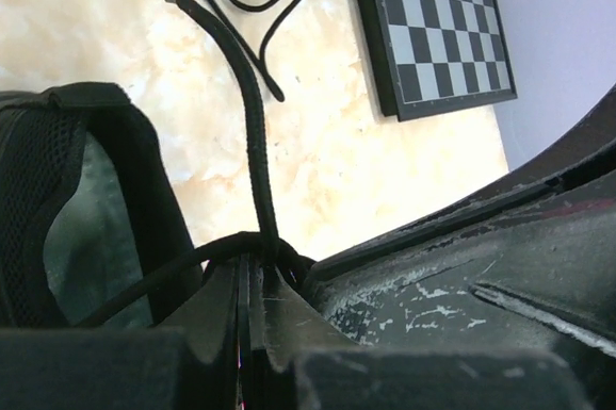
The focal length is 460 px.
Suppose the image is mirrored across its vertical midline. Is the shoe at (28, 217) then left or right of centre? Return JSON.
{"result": "right"}
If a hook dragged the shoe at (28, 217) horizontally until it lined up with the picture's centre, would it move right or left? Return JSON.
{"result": "right"}
